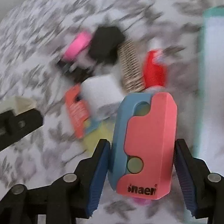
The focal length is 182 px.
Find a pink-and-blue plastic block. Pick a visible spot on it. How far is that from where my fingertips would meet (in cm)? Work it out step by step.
Where the fingertips would meet: pixel (140, 145), depth ≈ 12.9 cm
Pink-and-blue plastic block: pixel (147, 148), depth ≈ 10.5 cm
Forward = object depth − fingertip depth = 10.5 − 12.9 = -2.4 cm
Right of the fingertips ≈ 0.3 cm
Down from the fingertips ≈ -0.6 cm
Distance = √(forward² + right² + down²) = √((-2.4)² + 0.3² + (-0.6)²) = 2.5 cm
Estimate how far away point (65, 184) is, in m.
0.070
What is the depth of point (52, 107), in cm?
26.2
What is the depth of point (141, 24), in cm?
26.0
